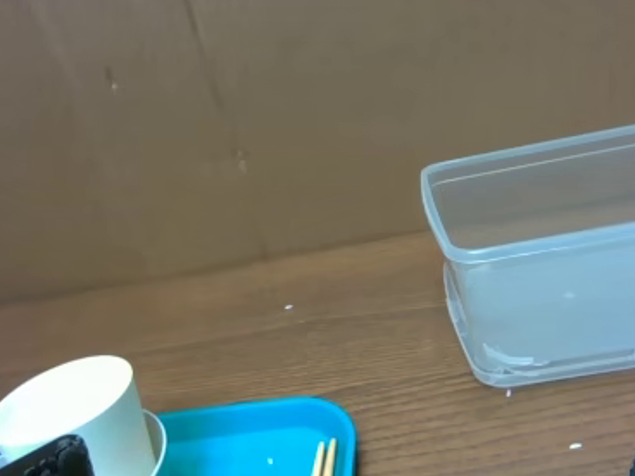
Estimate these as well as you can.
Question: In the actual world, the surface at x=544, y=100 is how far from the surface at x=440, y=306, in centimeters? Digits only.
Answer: 24.3

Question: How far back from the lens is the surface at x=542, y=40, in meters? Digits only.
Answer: 0.529

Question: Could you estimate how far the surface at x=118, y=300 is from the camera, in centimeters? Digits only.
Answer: 65.5

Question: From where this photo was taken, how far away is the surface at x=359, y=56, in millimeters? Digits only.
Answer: 553

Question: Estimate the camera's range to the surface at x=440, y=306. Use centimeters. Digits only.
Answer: 47.5

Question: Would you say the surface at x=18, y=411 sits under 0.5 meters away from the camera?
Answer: yep

